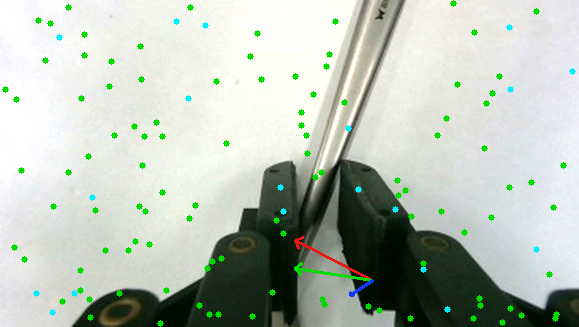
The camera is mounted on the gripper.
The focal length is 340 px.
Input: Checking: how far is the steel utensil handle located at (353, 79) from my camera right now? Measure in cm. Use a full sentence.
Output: From where the picture was taken, the steel utensil handle located at (353, 79) is about 11 cm away.
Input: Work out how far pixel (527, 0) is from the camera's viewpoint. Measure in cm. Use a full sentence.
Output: From the viewpoint of this photo, pixel (527, 0) is 11 cm away.
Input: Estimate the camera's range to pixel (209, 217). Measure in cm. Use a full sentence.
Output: Pixel (209, 217) lies at roughly 11 cm from the camera.
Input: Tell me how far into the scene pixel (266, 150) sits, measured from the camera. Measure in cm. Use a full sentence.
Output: The scene depth at pixel (266, 150) is 11 cm.
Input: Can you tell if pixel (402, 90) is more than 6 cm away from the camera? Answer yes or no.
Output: yes
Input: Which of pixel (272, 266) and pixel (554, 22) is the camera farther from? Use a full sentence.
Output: For pixel (272, 266) versus pixel (554, 22), the deeper object is pixel (554, 22).
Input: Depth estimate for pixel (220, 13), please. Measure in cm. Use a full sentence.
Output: The distance from the camera to pixel (220, 13) comes out to 11 cm.
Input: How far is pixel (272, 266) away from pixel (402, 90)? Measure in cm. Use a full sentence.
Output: Between pixel (272, 266) and pixel (402, 90), the distance is 7 cm.
